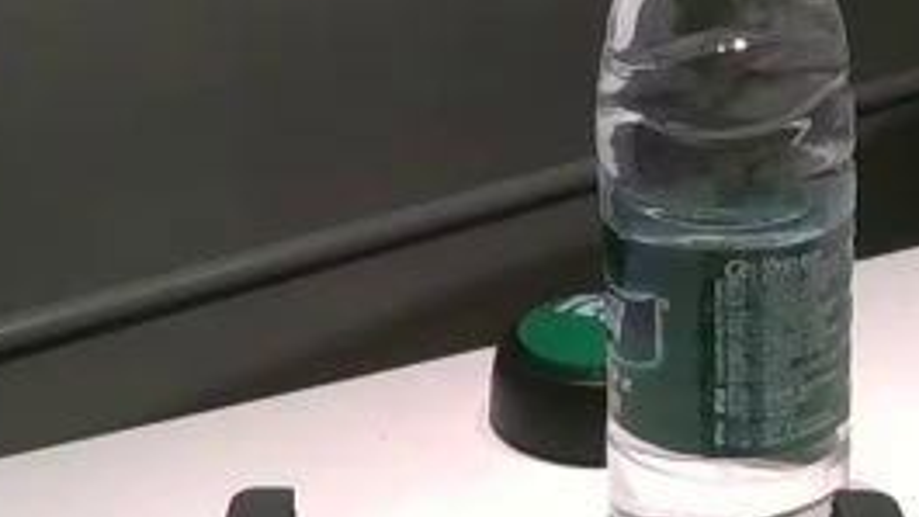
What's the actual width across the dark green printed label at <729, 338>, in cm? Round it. Maybe 5 cm.
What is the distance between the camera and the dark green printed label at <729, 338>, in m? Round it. I'd estimate 0.31 m.
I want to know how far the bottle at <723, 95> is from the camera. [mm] I'd say 297 mm.
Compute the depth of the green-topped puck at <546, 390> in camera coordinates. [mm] Roughly 460 mm.
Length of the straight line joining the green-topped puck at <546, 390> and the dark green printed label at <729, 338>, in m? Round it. About 0.16 m.
